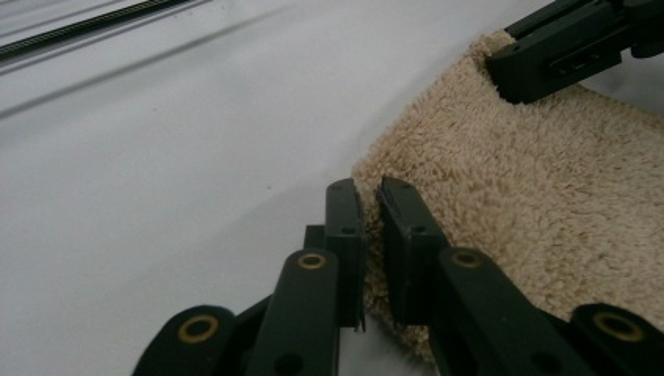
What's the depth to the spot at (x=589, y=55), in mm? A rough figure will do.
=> It's roughly 121 mm from the lens.
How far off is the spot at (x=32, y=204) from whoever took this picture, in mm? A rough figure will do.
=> Close to 105 mm.
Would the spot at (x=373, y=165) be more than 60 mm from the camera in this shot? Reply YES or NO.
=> YES
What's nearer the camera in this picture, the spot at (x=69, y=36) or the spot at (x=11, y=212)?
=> It looks like the spot at (x=11, y=212) is nearer.
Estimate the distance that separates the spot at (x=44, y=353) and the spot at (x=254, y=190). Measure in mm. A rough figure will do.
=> approx 71 mm
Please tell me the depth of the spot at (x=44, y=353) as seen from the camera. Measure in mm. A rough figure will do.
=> 89 mm, roughly.
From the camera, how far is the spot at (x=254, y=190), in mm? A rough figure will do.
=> About 117 mm from the camera.
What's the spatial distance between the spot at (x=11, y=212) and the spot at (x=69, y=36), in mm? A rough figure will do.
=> It comes to 76 mm.
